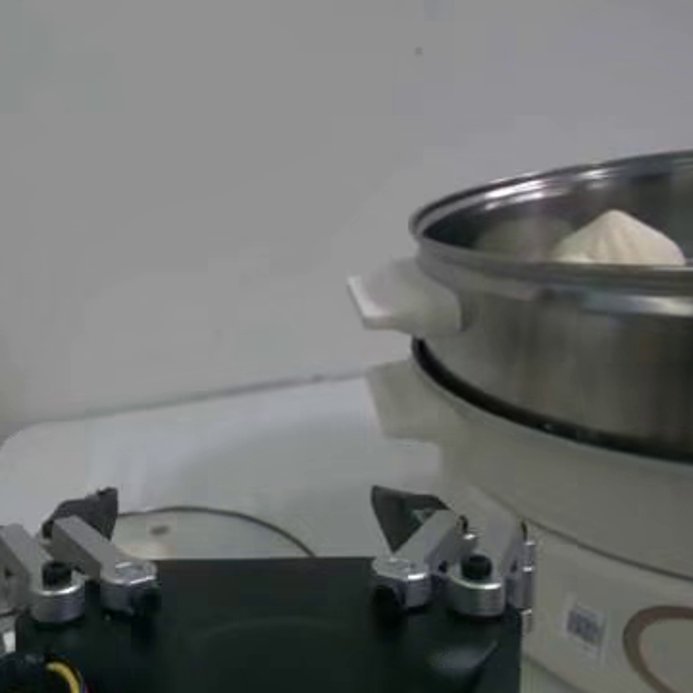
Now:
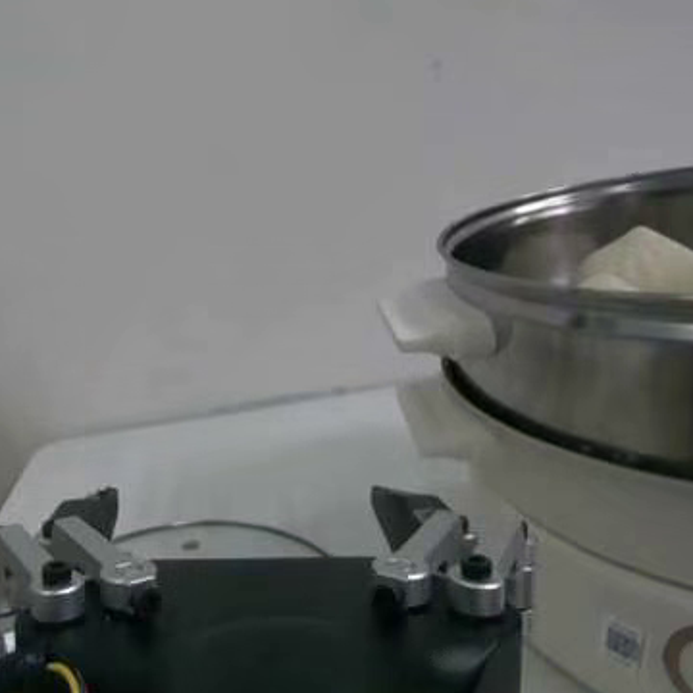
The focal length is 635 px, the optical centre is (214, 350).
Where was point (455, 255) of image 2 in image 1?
[426, 234]
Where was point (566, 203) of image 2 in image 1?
[540, 187]
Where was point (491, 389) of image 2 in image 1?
[459, 369]
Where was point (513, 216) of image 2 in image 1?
[486, 200]
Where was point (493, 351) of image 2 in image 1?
[460, 329]
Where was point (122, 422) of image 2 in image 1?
[96, 408]
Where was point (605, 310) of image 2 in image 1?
[572, 284]
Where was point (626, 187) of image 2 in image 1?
[600, 173]
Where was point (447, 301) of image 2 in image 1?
[416, 280]
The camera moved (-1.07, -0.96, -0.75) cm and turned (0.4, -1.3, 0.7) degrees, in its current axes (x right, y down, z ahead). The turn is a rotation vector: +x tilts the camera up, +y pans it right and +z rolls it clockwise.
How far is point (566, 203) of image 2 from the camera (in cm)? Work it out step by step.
Match in image 1: (540, 187)
Lens distortion: small
With the camera's turn undone = (540, 187) rotated by (-0.4, 1.3, -0.7) degrees = (556, 186)
Shift in y = 186 - 203 = -17 px
Pixels from centre = 186 - 350 = -164 px
Depth = (focal length × move down - pixels from centre × move ahead) / shift = (635 × (-0.96) - (-164) × (-0.75)) / (-17) = (-609.6 - 123) / (-17) = -732.6 / (-17) = 43.1 cm
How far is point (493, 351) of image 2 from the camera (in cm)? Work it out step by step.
Match in image 1: (460, 329)
Lens distortion: small
With the camera's turn undone = (460, 329) rotated by (-0.4, 1.3, -0.7) degrees = (476, 330)
Shift in y = 330 - 351 = -21 px
Pixels from centre = 330 - 350 = -20 px
Depth = (focal length × move down - pixels from centre × move ahead) / shift = (635 × (-0.96) - (-20) × (-0.75)) / (-21) = (-609.6 - 15) / (-21) = -624.6 / (-21) = 29.7 cm
